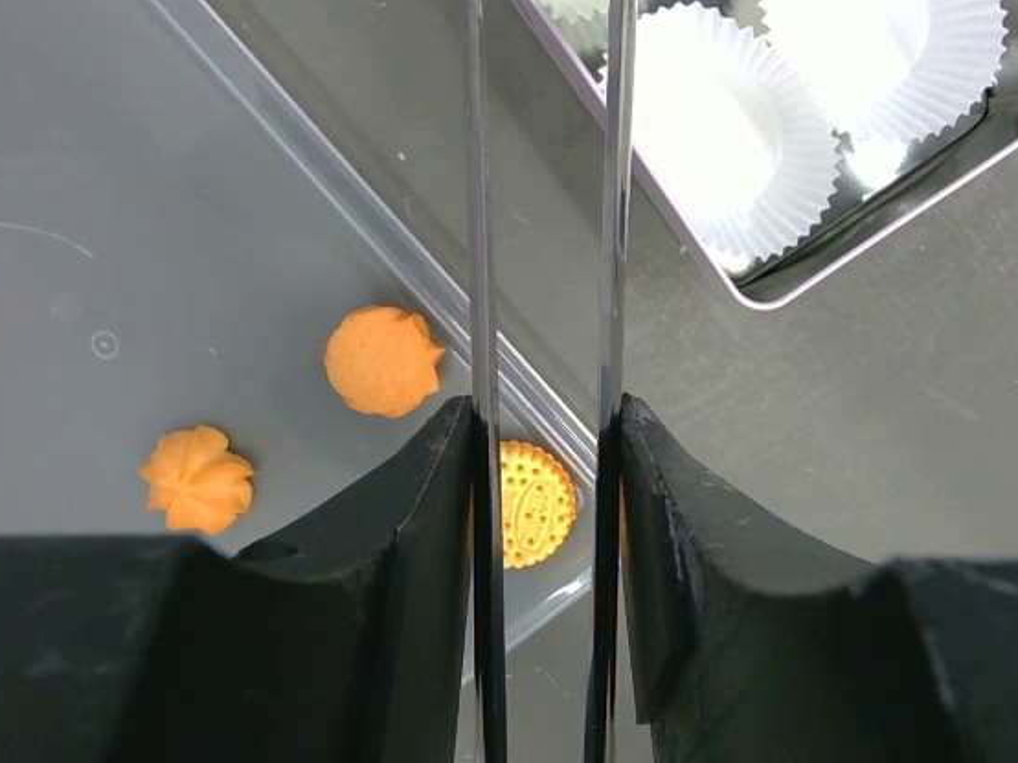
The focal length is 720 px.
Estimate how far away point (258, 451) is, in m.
0.279
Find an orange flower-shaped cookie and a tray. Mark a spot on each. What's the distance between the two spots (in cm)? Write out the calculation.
Orange flower-shaped cookie: at (199, 482), depth ~ 26.8 cm
Tray: at (162, 239), depth ~ 26.5 cm
Difference across the image ~ 9.2 cm
Depth difference = 26.8 - 26.5 = 0.3 cm
Straight-line distance = sqrt(difference across the image**2 + depth difference**2) = sqrt(9.2**2 + 0.3**2) = 9.2 cm
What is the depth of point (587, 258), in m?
0.261
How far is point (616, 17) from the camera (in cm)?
22.2
